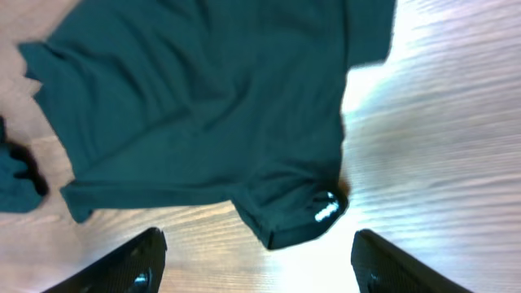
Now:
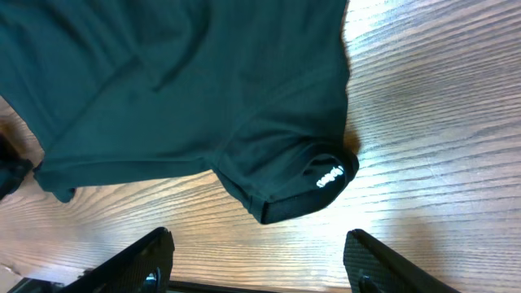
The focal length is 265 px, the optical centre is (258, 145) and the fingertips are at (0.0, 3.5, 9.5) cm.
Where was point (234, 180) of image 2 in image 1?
[249, 210]
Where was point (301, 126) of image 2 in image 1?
[307, 170]
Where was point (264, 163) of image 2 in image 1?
[276, 198]
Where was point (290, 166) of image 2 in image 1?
[295, 201]
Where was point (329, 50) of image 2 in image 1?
[331, 118]
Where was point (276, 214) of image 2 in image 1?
[280, 242]
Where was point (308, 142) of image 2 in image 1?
[311, 183]
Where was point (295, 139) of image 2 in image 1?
[301, 180]
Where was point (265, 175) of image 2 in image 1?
[275, 207]
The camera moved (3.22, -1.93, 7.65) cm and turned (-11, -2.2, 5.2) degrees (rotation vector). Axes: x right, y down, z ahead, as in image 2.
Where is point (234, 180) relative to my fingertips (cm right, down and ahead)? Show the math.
Match in image 1: (249, 210)
Lens distortion: small
Without the rotation = (249, 210) rotated by (11, 2.2, -5.2) degrees = (263, 158)
Disparity in x = 263 - 234 = 29 px
Pixels from centre = 263 - 258 = 5 px
Depth = (focal length * move right - pixels from centre * move ahead) / disparity = (265 * 3.22 - 5 * 7.65) / 29 = (853.3 - 38.25) / 29 = 815.05 / 29 = 28.1 cm
Right of the camera = (x - centre x) * depth / focal length = (234 - 258) * 28.1 / 265 = -2.5 cm
Down from the camera = (y - centre y) * depth / focal length = (180 - 145) * 28.1 / 265 = 3.7 cm
Offset = (right, down, depth) - fingertips = (-2.5, 3.7, 28.1) - (0.0, 3.5, 9.5) = (-2.5, 0.2, 18.6) cm
Between the fingers? no
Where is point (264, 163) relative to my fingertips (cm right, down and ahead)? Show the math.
Match in image 1: (276, 198)
Lens distortion: small
Without the rotation = (276, 198) rotated by (11, 2.2, -5.2) degrees = (288, 144)
Disparity in x = 288 - 264 = 24 px
Pixels from centre = 288 - 258 = 30 px
Depth = (focal length * move right - pixels from centre * move ahead) / disparity = (265 * 3.22 - 30 * 7.65) / 24 = (853.3 - 229.5) / 24 = 623.8 / 24 = 26.0 cm
Right of the camera = (x - centre x) * depth / focal length = (264 - 258) * 26.0 / 265 = 0.6 cm
Down from the camera = (y - centre y) * depth / focal length = (163 - 145) * 26.0 / 265 = 1.8 cm
Offset = (right, down, depth) - fingertips = (0.6, 1.8, 26.0) - (0.0, 3.5, 9.5) = (0.6, -1.7, 16.5) cm
Between the fingers? no
